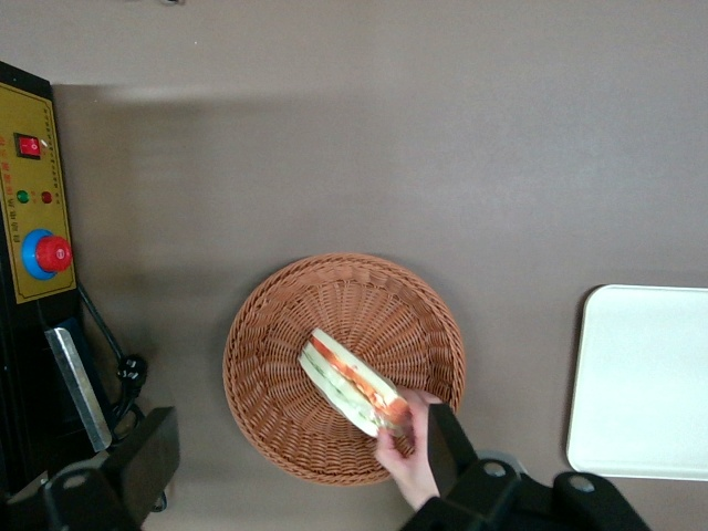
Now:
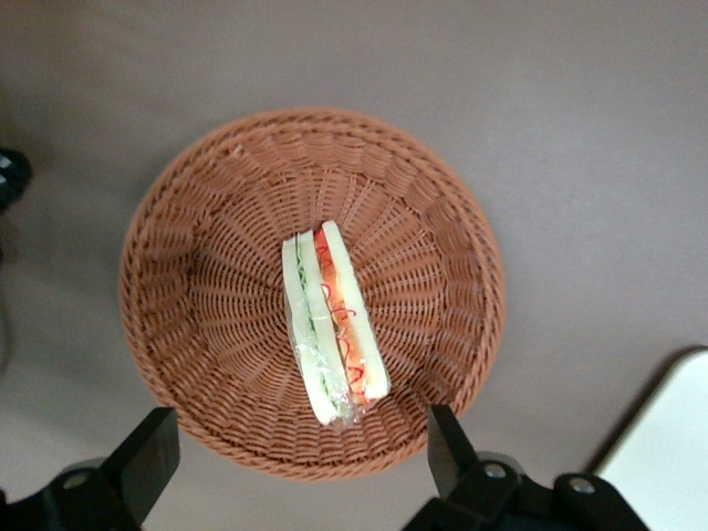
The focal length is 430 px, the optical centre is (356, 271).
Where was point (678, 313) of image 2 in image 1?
[569, 273]
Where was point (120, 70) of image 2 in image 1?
[176, 282]
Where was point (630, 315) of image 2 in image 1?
[541, 288]
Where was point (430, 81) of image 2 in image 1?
[354, 210]
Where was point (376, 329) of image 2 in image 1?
[389, 366]
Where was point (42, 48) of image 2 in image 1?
[129, 290]
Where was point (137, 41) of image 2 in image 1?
[180, 262]
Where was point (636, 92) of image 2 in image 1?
[474, 163]
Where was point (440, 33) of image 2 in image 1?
[348, 182]
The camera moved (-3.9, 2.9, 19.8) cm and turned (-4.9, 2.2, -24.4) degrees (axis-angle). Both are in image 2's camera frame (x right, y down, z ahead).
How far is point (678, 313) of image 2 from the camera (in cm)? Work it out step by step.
Same point in image 1: (569, 273)
Lens distortion: small
Without the rotation = (569, 273) rotated by (4.9, -2.2, 24.4) degrees = (537, 320)
Shift in x = 537 - 678 = -141 px
Pixels from centre = 537 - 356 = 181 px
Depth = (focal length * move right - pixels from centre * move ahead) / shift = (430 * (-3.9) - 181 * 19.8) / (-141) = (-1677 - 3583.8) / (-141) = -5260.8 / (-141) = 37.3 cm
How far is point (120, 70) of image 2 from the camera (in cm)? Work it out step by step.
Same point in image 1: (176, 282)
Lens distortion: small
Without the rotation = (176, 282) rotated by (4.9, -2.2, 24.4) degrees = (175, 165)
Shift in y = 165 - 70 = 95 px
Pixels from centre = 165 - 271 = -106 px
Depth = (focal length * move down - pixels from centre * move ahead) / shift = (430 * 2.9 - (-106) * 19.8) / 95 = (1247 - (-2098.8)) / 95 = 3345.8 / 95 = 35.2 cm
